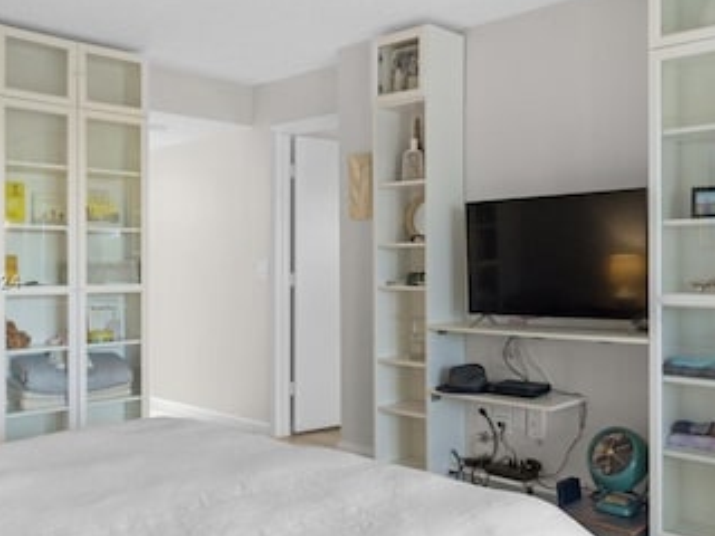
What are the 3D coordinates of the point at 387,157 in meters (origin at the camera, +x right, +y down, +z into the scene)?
(0.18, -0.60, 4.23)

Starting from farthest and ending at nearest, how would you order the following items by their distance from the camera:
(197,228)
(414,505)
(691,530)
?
(197,228) > (691,530) > (414,505)

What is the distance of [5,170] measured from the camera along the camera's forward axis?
13.5ft

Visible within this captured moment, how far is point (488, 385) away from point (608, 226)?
1009 millimetres

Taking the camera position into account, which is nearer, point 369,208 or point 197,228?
point 369,208

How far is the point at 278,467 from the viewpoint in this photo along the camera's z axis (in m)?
2.02

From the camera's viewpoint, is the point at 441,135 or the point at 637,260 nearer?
the point at 637,260

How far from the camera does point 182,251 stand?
243 inches

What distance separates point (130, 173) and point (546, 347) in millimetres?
2558

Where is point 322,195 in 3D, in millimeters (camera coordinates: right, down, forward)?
(-230, -513, 5541)

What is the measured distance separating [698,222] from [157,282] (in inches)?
181

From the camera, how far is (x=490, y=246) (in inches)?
144

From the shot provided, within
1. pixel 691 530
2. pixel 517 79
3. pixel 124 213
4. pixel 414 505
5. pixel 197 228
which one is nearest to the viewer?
pixel 414 505

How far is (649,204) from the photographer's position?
298 centimetres

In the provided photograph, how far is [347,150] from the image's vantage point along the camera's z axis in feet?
14.8

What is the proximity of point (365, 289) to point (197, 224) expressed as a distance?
1996 mm

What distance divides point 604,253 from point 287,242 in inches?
103

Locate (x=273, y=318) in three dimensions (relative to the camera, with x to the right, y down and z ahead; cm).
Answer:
(-55, 34, 530)

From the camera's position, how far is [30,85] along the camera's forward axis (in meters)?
4.23

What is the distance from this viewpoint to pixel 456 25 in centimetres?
400

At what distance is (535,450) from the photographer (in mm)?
3763

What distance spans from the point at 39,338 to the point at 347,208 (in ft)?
5.84

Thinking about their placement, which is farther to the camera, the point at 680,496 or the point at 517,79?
the point at 517,79
